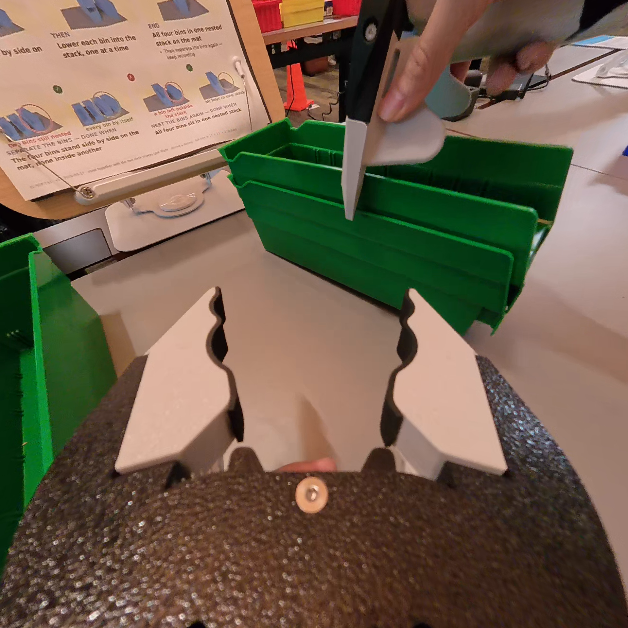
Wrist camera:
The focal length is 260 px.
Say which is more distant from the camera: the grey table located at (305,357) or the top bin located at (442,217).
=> the grey table
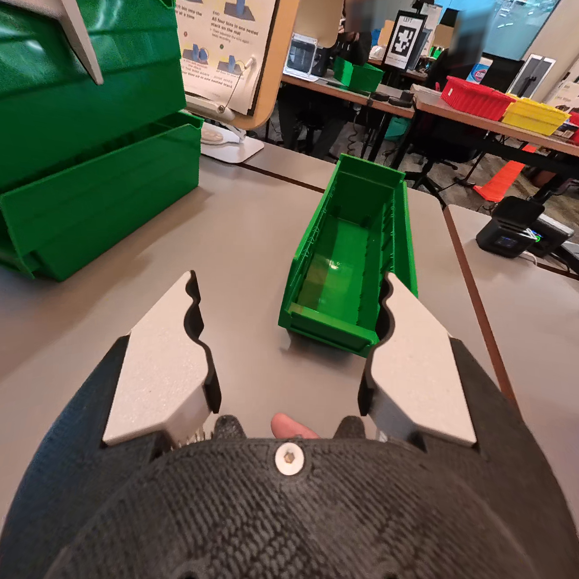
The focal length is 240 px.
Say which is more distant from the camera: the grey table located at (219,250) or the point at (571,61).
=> the point at (571,61)
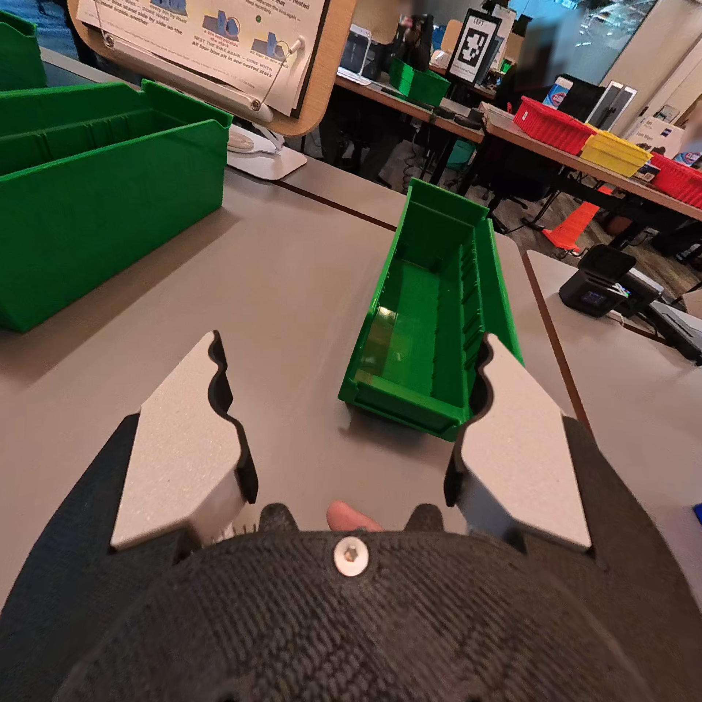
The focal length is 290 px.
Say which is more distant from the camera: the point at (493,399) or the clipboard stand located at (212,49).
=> the clipboard stand located at (212,49)
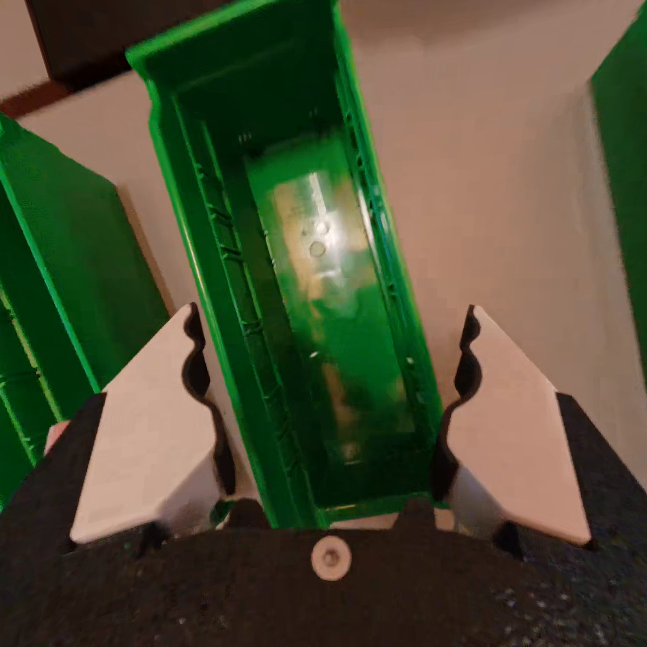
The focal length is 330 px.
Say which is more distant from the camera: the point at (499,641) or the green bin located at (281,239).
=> the green bin located at (281,239)
